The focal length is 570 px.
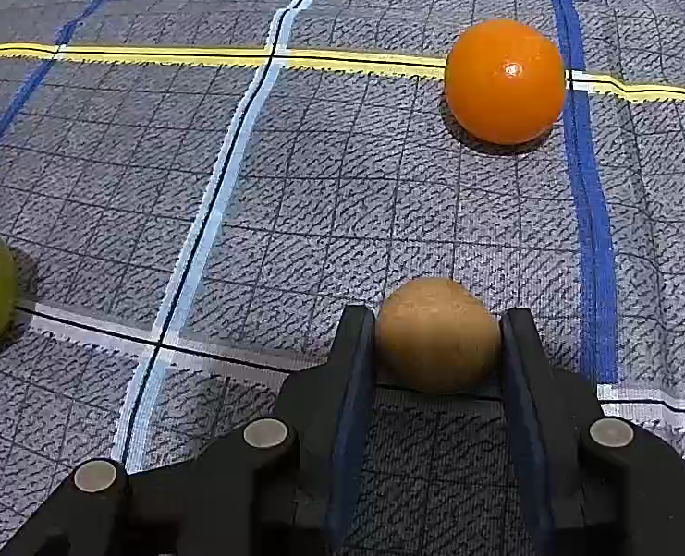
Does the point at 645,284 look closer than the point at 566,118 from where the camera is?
Yes

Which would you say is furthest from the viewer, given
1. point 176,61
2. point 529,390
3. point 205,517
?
point 176,61

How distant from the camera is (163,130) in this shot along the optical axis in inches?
6.95

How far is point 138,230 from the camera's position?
0.16m

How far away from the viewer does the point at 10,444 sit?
127mm

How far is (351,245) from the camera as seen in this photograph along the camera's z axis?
14.6cm

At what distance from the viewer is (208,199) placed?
6.29 inches

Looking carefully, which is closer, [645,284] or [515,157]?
[645,284]

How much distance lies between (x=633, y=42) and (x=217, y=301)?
0.17 meters

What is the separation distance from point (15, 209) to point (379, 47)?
0.14m

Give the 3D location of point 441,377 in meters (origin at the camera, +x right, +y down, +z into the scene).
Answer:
(0.019, 0.020, 0.111)

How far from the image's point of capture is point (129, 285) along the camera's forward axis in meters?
0.15

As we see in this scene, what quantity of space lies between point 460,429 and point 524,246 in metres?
0.05

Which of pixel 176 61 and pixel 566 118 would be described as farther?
pixel 176 61

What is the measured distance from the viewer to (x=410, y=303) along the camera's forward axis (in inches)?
4.42

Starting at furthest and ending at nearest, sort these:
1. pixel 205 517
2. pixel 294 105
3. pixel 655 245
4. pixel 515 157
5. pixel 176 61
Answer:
pixel 176 61 > pixel 294 105 > pixel 515 157 > pixel 655 245 > pixel 205 517

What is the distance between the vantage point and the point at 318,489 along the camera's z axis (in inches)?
2.96

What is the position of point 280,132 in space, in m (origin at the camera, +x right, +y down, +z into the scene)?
(-0.019, -0.044, 0.169)

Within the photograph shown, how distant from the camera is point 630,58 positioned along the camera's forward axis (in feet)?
0.56

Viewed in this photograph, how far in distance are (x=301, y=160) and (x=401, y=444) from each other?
0.283 feet

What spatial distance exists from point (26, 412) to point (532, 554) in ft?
0.41

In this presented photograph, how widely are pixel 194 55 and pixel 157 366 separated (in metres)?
0.12

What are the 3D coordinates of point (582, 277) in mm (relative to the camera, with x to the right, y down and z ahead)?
(59, 1, 132)
